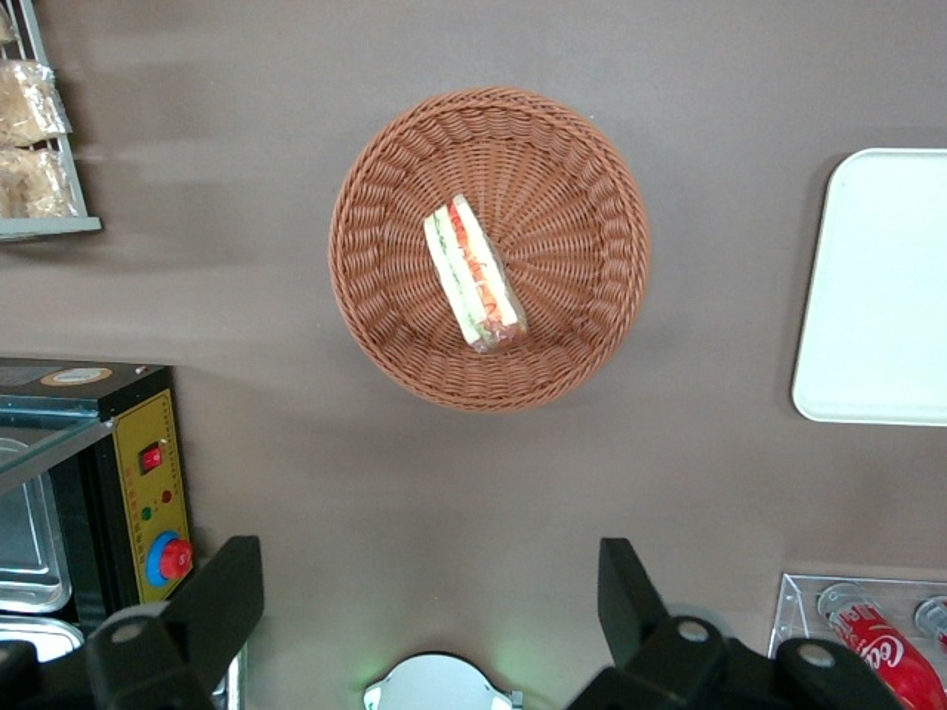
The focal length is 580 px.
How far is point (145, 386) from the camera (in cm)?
59.8
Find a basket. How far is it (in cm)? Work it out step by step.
Location: (594, 318)
Edges: (489, 88), (489, 410)
Span in pixels = 410 − 88 = 322 px
True span ≈ 29.2 cm
Depth = focal length × true span ÷ span in pixels = 580 × 29.2 ÷ 322 = 52.6 cm
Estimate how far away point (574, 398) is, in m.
0.61
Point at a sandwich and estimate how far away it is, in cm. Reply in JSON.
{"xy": [474, 277], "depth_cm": 48.4}
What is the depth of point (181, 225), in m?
0.59
